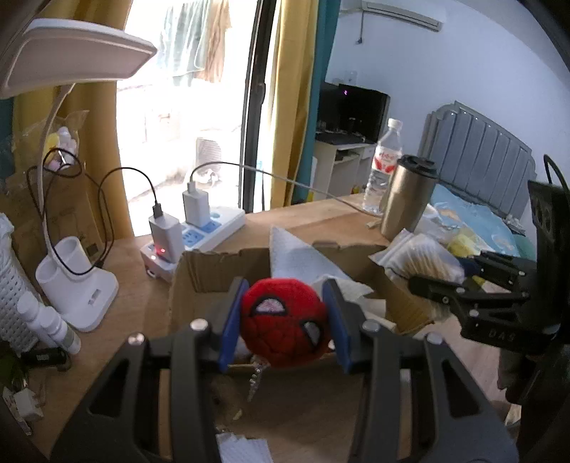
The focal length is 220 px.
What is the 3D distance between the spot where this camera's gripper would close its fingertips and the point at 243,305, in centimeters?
3.6

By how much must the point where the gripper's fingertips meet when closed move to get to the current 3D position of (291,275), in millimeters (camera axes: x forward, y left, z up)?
(110, -10, -15)

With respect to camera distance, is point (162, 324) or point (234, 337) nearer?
point (234, 337)

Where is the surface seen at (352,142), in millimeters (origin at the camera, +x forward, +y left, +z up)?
(1296, -452, 571)

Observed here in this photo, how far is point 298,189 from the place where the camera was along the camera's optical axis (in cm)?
118.0

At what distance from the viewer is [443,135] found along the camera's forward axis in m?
1.483

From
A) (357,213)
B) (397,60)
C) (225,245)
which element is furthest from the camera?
(397,60)

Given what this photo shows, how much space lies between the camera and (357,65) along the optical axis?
1.529m

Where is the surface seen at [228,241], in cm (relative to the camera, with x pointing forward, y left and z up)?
(35.8, 9.2, -1.8)

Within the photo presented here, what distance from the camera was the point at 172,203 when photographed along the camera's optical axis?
1.900 m

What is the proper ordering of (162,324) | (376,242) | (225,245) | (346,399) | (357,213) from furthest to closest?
(357,213) → (376,242) → (225,245) → (162,324) → (346,399)

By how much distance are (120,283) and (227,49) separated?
157.8 cm

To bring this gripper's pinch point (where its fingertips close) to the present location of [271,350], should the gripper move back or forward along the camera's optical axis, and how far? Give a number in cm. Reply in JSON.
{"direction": "back", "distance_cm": 3.9}

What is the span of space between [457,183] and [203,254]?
2319mm

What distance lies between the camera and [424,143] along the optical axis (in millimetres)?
1621

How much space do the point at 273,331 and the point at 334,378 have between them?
0.511 ft

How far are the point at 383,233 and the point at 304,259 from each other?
0.807 ft

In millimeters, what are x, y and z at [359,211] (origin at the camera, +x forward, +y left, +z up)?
(492, -180, 44)

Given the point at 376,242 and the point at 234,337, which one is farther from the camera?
the point at 376,242

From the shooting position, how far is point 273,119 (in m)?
0.845

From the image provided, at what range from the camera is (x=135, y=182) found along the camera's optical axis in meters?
1.622

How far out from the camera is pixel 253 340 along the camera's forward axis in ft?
0.309

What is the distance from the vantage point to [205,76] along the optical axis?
45.20 inches

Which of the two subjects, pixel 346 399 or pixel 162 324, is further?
pixel 162 324

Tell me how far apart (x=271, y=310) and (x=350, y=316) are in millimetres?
35

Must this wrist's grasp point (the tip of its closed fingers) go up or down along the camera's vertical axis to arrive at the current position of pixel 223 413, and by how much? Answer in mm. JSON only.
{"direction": "down", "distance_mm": 117}

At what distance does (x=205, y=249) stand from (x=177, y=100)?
1.533 m
